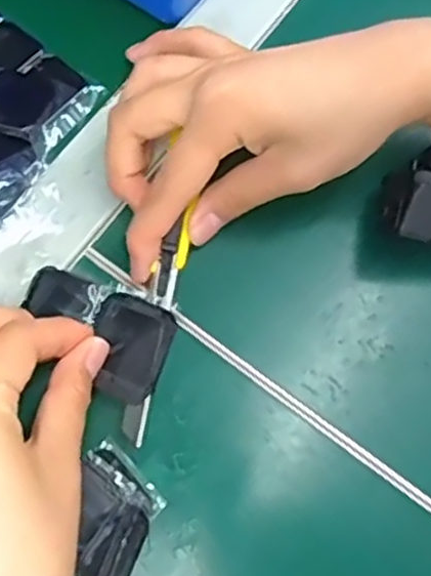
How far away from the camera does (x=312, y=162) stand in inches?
11.14

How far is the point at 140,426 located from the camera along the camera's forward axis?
0.979 feet

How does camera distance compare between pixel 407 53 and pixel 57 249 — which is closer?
pixel 407 53

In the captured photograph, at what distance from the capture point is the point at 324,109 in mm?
268

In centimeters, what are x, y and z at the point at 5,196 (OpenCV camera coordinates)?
(-9.5, -4.1, 31.6)

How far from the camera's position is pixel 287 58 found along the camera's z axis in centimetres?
27.7

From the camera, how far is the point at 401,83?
26.8 centimetres

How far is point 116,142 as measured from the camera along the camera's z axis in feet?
0.995

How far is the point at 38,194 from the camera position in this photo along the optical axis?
33.0 centimetres

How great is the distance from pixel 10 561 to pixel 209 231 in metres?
0.151

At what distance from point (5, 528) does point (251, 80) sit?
0.574 feet

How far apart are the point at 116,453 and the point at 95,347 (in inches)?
1.66

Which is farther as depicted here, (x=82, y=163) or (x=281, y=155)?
(x=82, y=163)

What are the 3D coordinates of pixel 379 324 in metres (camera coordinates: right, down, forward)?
(0.070, 0.014, 0.322)

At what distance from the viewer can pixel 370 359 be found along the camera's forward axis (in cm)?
31.7

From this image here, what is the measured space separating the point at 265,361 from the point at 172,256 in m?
0.059

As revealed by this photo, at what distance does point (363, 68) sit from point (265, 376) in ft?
0.435

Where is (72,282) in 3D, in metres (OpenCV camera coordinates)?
(-0.063, -0.003, 0.315)

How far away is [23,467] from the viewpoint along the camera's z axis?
9.22 inches

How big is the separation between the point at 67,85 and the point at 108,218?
0.081m

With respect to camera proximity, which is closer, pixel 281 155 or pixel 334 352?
pixel 281 155
